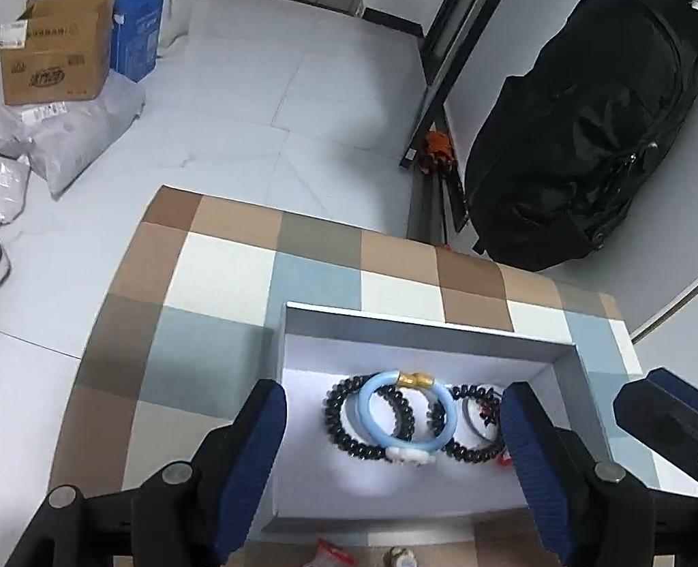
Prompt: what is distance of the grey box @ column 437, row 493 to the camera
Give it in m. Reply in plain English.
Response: The camera is 0.210 meters from the grey box @ column 437, row 493.

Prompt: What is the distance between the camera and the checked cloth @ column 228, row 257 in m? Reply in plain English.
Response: That's 0.271 meters.

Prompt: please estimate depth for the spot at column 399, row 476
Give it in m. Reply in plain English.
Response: The camera is 0.211 meters from the spot at column 399, row 476.

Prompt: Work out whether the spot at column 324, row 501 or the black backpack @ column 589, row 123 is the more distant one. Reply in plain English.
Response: The black backpack @ column 589, row 123 is the farther one.

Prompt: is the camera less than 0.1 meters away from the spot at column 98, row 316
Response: no

